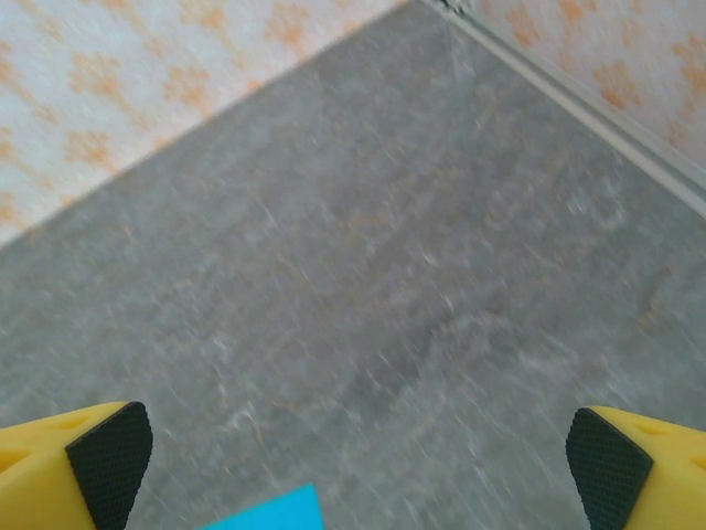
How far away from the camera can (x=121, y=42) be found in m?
0.459

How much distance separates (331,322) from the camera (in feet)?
1.115

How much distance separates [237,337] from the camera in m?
0.362

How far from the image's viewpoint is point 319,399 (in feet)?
1.025

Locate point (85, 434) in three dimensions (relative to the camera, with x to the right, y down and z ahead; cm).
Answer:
(-4.7, 3.0, 7.4)

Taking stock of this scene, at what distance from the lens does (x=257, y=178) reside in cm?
45.0

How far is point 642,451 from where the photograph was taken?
0.231 feet

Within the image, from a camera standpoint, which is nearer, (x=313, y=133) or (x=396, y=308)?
(x=396, y=308)

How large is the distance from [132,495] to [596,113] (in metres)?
0.423

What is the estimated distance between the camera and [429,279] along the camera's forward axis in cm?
33.1

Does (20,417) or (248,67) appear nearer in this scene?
(20,417)

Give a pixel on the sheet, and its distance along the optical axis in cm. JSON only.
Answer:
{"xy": [271, 513], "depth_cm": 28.4}

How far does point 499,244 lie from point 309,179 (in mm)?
195

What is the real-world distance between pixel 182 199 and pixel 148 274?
0.093 metres

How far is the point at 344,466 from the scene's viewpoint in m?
0.284

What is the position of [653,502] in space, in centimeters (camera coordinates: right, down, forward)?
(4.7, 3.8, 6.8)

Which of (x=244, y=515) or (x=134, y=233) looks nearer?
(x=244, y=515)

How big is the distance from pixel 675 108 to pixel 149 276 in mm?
495
